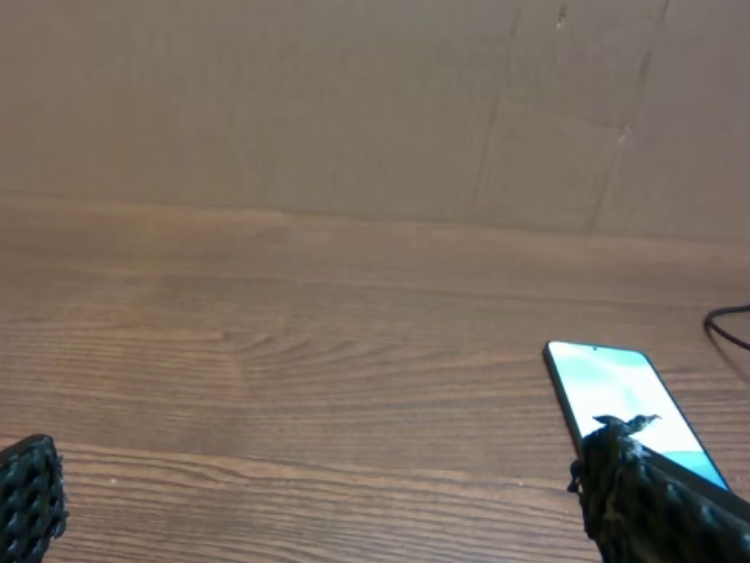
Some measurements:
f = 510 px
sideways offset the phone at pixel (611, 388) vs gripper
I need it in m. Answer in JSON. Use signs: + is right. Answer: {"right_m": 0.214}
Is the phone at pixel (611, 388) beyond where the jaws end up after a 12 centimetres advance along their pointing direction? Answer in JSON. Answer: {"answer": true}
